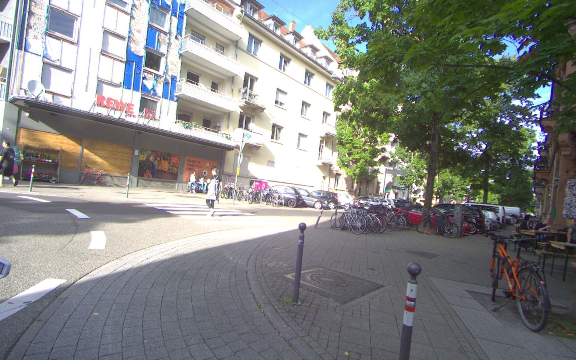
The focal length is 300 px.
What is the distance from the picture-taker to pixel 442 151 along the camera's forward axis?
16.4m

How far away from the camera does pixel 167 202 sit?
13655 mm

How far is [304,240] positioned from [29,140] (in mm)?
15152

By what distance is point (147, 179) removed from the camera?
19.1 metres

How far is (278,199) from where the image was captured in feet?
63.7

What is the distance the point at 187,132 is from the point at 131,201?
893 cm

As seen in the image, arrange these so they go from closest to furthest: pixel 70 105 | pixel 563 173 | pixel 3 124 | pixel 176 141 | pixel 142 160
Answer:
pixel 563 173, pixel 3 124, pixel 70 105, pixel 142 160, pixel 176 141

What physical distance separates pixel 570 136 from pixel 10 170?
2063 cm

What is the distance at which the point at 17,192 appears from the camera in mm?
10696

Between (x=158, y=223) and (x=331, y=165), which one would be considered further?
(x=331, y=165)

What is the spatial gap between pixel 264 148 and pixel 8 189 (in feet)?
60.0

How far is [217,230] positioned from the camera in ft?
27.8

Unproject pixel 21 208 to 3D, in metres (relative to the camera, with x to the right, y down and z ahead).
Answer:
(-6.84, 0.52, 7.57)

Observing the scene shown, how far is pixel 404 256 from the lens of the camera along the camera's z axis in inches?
288

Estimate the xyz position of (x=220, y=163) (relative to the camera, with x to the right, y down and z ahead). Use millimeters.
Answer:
(-5404, -1845, 23313)

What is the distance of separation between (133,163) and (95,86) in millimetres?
4572

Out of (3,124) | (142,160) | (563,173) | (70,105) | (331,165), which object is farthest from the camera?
(331,165)

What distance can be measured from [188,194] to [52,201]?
30.7 ft

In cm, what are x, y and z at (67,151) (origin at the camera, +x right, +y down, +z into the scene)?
(-1182, -185, 1579)

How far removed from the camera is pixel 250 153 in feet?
84.6

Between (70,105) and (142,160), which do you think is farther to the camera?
(142,160)

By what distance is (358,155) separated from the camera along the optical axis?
28.6m

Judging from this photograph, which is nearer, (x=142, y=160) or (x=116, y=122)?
(x=116, y=122)
